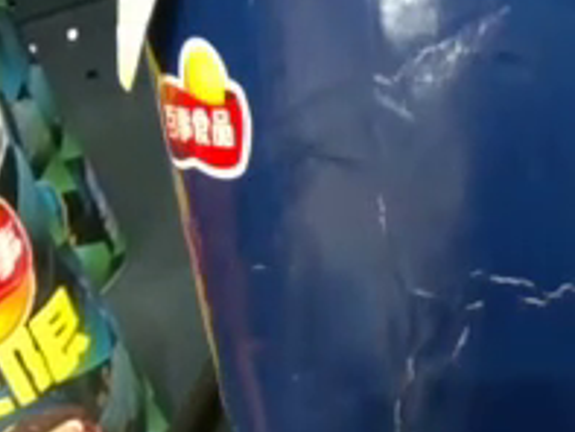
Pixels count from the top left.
The point at (433,415) — depth?
A. 4.1 in
B. 2.2 in
-> B. 2.2 in
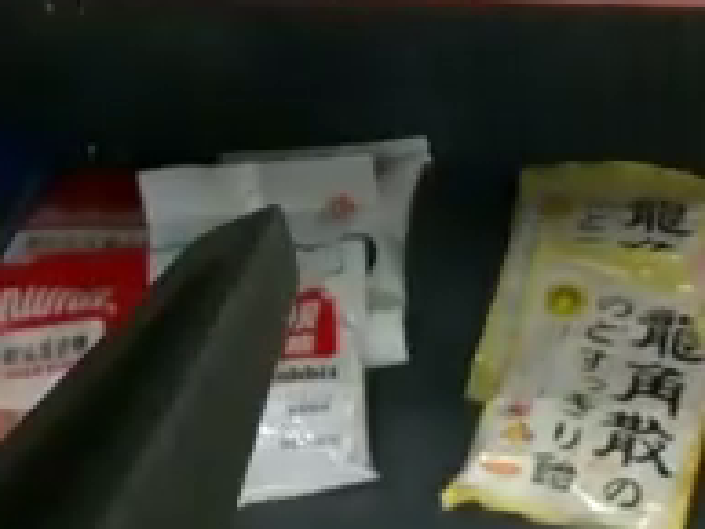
The point at (600,89) — depth?
A. 30.8 in
B. 16.7 in
C. 9.1 in
-> A. 30.8 in
